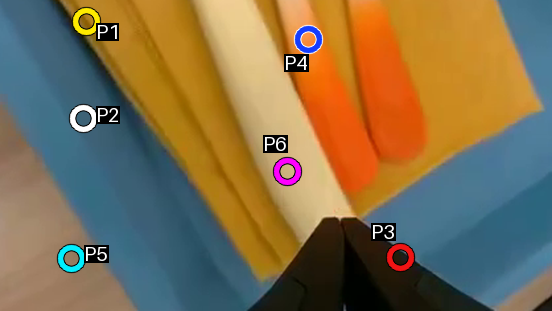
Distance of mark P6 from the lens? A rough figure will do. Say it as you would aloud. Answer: Twelve centimetres.
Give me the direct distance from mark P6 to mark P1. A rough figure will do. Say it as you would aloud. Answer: Seven centimetres.
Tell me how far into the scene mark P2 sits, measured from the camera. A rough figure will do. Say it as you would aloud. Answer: Twelve centimetres.
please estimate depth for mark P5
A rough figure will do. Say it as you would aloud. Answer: Thirteen centimetres.
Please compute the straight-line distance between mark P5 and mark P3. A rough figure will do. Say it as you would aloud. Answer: Ten centimetres.
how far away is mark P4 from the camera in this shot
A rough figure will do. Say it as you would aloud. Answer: Thirteen centimetres.
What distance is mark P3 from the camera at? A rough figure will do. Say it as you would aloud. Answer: Eight centimetres.
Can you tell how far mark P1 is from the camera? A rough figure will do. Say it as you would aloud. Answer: Eleven centimetres.
